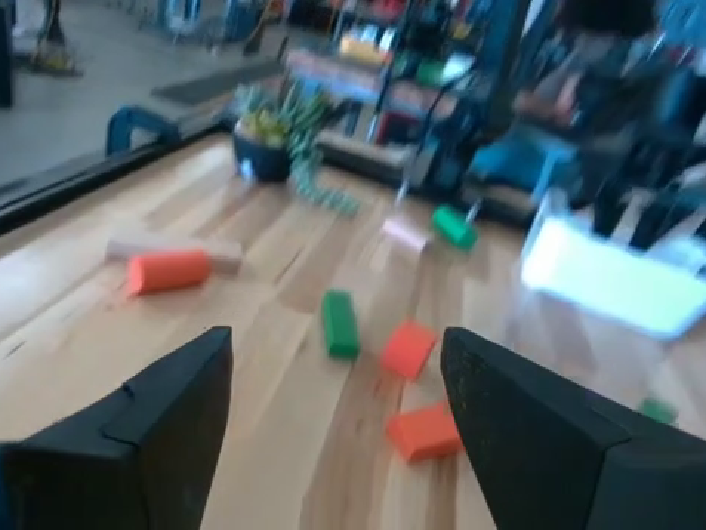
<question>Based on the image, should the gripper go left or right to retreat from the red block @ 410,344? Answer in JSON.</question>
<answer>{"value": "left"}</answer>
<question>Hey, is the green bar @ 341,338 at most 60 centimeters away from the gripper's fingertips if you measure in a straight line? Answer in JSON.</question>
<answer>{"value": true}</answer>
